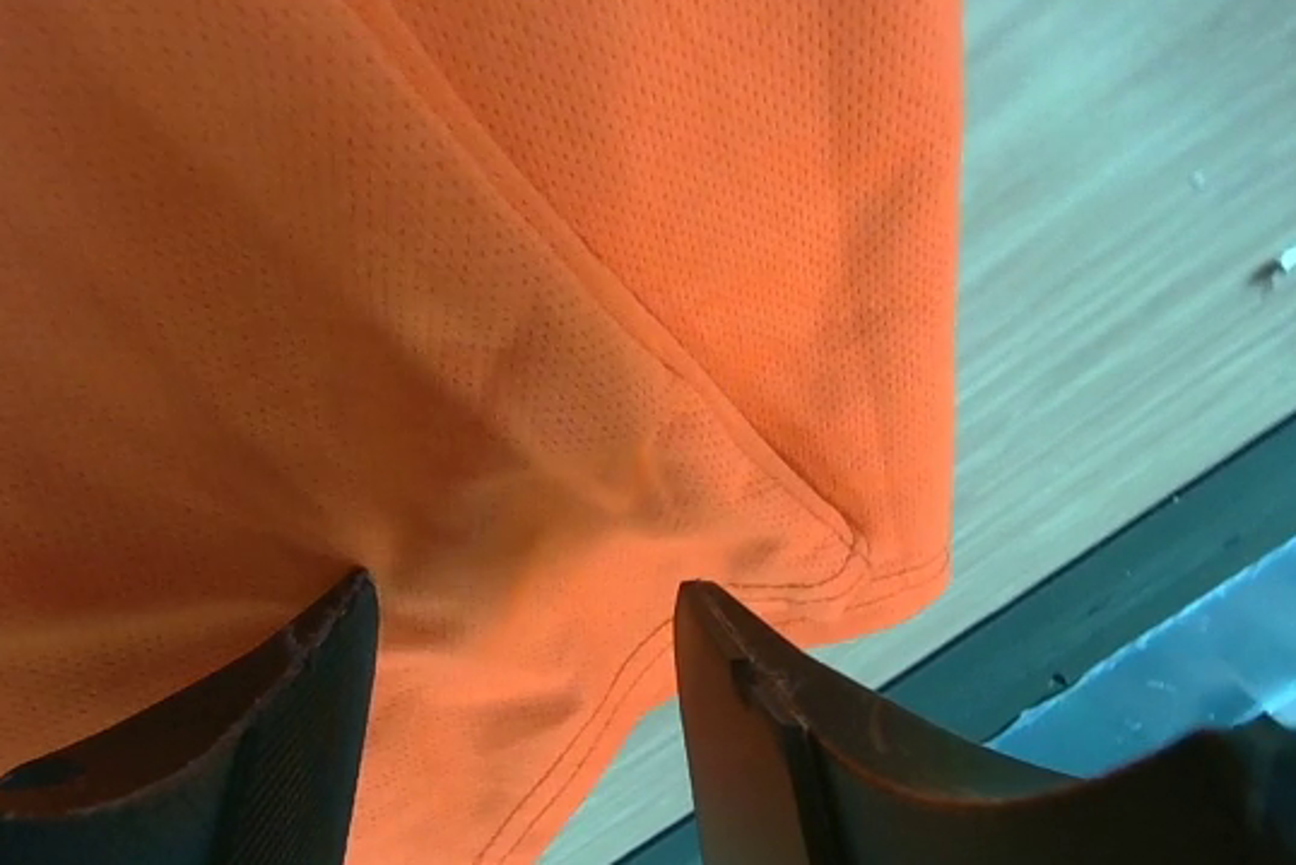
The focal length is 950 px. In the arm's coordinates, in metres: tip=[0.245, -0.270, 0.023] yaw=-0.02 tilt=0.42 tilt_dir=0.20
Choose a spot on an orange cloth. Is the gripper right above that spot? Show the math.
Orange cloth: at (482, 246)
Where the gripper would land: (512, 558)
Error right in the image ≈ -0.003 m
Error up in the image ≈ 0.058 m
Image right, in the arm's axes = (cos(yaw), sin(yaw)) = (cos(-0.02), sin(-0.02)) = (1.000, -0.020)
Image up, in the arm's axes = (-sin(yaw), cos(yaw)) = (0.020, 1.000)
Move = error right · image right + error up · image up = -0.003 · (1.000, -0.020) + 0.058 · (0.020, 1.000) = (-0.002, 0.058) m
Target = tip + move = (0.245, -0.270) + (-0.002, 0.058) = (0.243, -0.212) m
Distance to move = √((-0.002)² + 0.058²) = 0.058 m
Lined up (within 0.02 m)? 0.058 ≥ 0.02, so no
